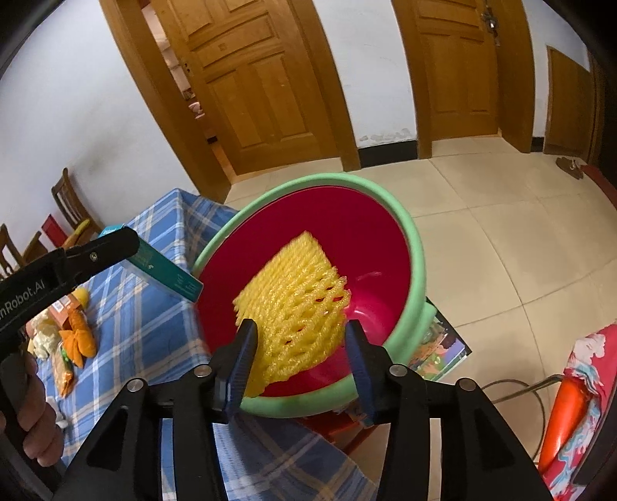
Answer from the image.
From the camera, how far is the picture book seen at (443,347) in cm? Number only.
33.9
closer to camera: point (287,80) or point (125,345)?
point (125,345)
How far is point (120,184) from me, looking through this camera in cm? Number only.
124.1
From where this photo was taken, how far away is point (453,101) in cm? Number only.
104.3
How far do you reckon the picture book seen at (443,347) is from point (287,80) in cm? Number only.
141.5
Do you think point (491,388) or point (351,168) is closer to the camera?
point (491,388)
is point (503,209) further away than 54 cm from cam
Yes or no?
Yes
